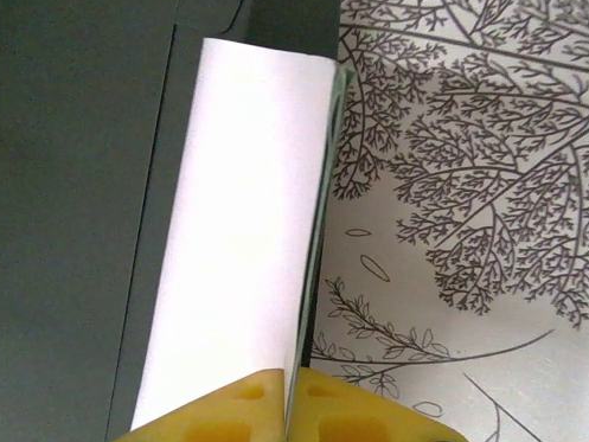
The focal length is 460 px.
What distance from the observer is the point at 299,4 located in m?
0.106

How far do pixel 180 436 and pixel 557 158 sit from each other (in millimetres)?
91

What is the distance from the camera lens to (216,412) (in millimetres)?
72

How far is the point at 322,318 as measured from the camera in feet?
0.398

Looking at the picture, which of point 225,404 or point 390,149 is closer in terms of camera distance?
point 225,404

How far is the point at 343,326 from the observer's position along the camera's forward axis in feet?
0.395

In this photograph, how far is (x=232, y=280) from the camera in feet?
0.357

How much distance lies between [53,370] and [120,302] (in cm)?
3.9

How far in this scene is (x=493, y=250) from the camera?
0.349ft

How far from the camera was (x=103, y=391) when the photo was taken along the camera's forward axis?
147mm

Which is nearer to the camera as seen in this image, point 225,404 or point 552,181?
point 225,404

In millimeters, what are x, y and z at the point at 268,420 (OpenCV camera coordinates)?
(-4, 30, 70)

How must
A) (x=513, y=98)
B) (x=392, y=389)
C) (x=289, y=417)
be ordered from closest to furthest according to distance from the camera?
(x=289, y=417)
(x=513, y=98)
(x=392, y=389)

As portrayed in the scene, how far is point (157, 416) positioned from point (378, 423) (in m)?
0.092

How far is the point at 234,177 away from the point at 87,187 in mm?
52

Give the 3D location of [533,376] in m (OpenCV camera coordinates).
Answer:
(0.056, 0.036, 0.110)

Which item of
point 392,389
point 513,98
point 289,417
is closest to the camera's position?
point 289,417

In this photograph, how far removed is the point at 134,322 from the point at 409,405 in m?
0.081

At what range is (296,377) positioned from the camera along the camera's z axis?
3.22 inches

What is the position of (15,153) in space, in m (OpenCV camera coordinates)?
(-0.085, -0.020, 0.136)

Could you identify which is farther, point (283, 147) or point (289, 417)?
point (283, 147)

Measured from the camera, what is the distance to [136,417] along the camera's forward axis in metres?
0.144

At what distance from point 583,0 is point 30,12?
0.450 feet
